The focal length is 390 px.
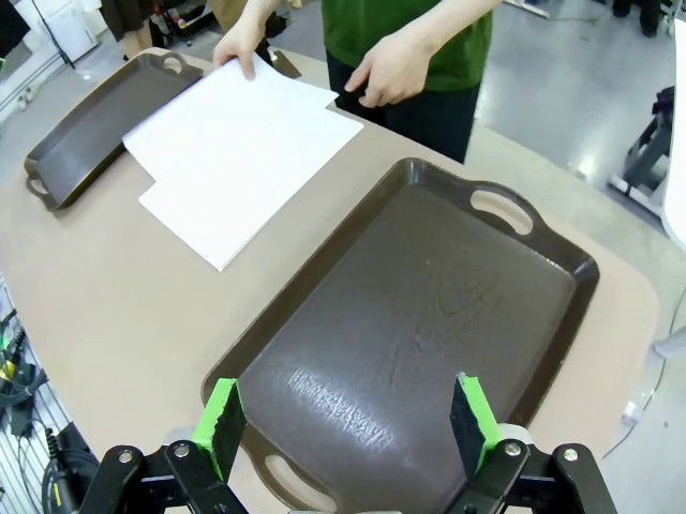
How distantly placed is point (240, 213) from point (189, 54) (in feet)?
8.700

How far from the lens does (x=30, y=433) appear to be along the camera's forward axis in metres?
0.515

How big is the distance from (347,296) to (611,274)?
1.071 ft

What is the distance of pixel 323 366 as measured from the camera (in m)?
0.388

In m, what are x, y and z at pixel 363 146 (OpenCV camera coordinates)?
(0.027, -0.173, 0.530)

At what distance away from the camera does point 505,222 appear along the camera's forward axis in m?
0.437

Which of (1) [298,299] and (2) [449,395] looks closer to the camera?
(2) [449,395]

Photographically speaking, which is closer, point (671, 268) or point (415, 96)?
point (415, 96)

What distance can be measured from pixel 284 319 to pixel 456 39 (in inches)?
20.52

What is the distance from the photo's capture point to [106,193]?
563mm

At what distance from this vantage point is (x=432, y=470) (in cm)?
32.6

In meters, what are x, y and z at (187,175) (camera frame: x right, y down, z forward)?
(-0.242, -0.143, 0.549)

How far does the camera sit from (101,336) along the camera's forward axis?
44.2 cm

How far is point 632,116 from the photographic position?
1.639 m

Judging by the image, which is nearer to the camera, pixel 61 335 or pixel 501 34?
pixel 61 335

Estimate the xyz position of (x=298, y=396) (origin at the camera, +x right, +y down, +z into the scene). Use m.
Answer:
(-0.047, 0.131, 0.377)

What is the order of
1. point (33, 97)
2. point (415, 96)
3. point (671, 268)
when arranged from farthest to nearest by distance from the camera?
1. point (33, 97)
2. point (671, 268)
3. point (415, 96)

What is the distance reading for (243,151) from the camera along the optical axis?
0.554m

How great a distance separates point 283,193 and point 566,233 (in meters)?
0.371

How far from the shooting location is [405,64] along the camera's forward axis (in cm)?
44.7

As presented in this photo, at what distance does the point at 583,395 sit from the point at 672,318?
133.8 centimetres

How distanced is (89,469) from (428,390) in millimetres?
561

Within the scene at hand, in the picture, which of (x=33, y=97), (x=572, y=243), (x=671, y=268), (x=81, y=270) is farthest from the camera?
(x=33, y=97)
